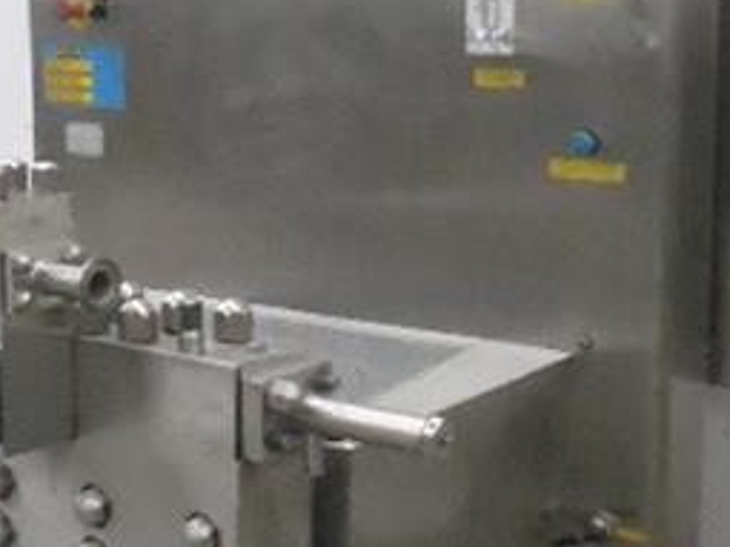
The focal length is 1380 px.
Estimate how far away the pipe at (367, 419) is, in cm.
119.4
